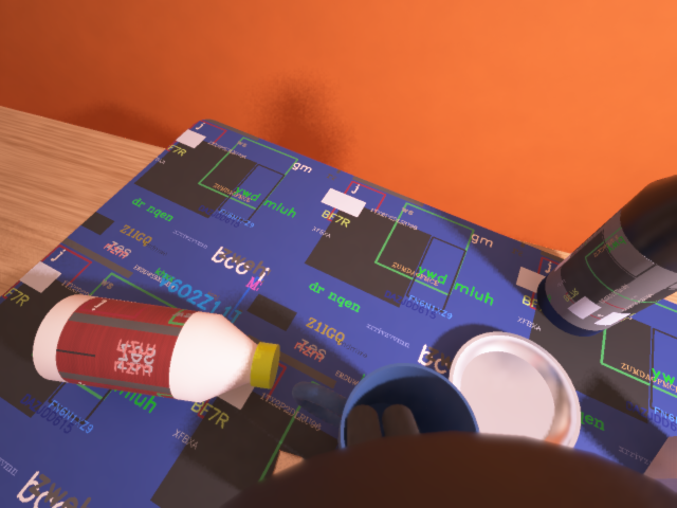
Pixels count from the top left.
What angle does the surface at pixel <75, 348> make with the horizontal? 27°.
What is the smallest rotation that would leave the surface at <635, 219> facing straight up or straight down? 90°.
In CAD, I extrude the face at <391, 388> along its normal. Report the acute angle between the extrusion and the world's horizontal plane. 3°.
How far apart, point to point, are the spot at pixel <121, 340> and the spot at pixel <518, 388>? 28.4 centimetres.
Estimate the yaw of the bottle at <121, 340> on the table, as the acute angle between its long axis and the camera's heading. 86°.
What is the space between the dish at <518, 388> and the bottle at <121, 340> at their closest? 12.6 centimetres.
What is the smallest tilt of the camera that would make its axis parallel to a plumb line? 32°.
